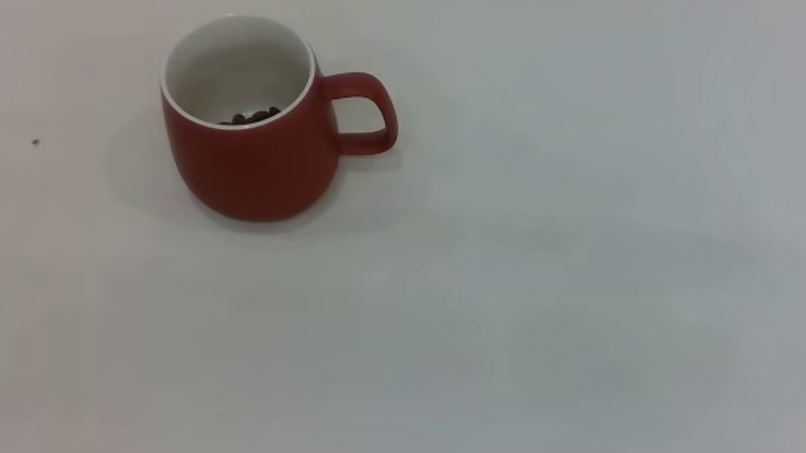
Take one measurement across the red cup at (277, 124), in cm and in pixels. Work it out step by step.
Physical span ≈ 10.8 cm
Opposite edges: (206, 25), (324, 190)
Span in the image = √((324 − 206)² + (190 − 25)²) = 203 px
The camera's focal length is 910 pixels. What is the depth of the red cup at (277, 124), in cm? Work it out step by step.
Depth = focal length × physical span ÷ span in the image = 910 × 10.8 ÷ 203 = 48.4 cm
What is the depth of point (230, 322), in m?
0.50
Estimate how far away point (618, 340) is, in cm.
50.6
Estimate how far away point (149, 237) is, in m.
0.53
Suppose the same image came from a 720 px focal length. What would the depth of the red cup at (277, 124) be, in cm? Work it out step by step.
Depth = focal length × physical span ÷ span in the image = 720 × 10.8 ÷ 203 = 38.3 cm
